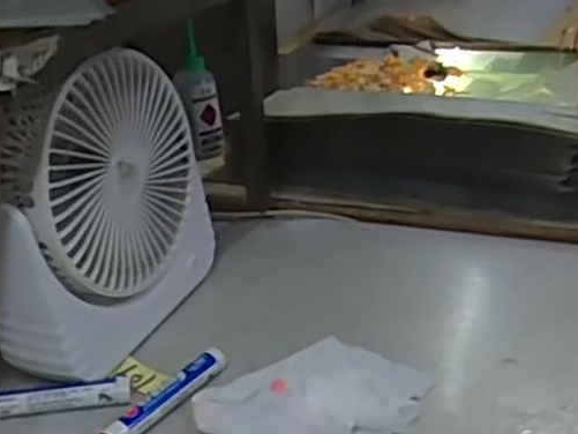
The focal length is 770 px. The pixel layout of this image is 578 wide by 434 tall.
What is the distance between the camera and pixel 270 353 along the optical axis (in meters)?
0.55

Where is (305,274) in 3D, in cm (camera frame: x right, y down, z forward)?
(1.3, 4.7, 63.9)

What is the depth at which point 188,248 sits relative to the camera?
2.029ft

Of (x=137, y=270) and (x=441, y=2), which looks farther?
(x=441, y=2)

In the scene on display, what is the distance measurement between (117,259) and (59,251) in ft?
0.18

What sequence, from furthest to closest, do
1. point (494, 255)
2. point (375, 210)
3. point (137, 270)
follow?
point (375, 210)
point (494, 255)
point (137, 270)

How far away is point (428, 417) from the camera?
47.0cm

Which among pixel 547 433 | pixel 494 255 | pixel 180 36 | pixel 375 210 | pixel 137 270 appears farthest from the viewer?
pixel 180 36

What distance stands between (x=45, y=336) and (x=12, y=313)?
0.03 m

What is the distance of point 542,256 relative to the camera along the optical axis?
2.161 ft

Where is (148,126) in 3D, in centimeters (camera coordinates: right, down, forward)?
(-9.9, -6.4, 55.3)

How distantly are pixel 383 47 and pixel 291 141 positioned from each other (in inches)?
32.23

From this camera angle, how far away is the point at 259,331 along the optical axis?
571mm

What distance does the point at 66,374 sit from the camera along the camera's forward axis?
503 millimetres

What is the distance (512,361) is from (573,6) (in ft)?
6.07

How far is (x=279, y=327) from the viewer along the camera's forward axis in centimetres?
57.6

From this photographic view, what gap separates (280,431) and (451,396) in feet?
0.37

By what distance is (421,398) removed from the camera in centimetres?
48.5

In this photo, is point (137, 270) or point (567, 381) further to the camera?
point (137, 270)

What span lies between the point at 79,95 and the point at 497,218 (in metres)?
0.42

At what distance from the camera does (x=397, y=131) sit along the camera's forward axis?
756 millimetres

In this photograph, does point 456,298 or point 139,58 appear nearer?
point 139,58

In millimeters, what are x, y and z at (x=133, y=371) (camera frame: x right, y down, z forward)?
(-107, 106, 540)
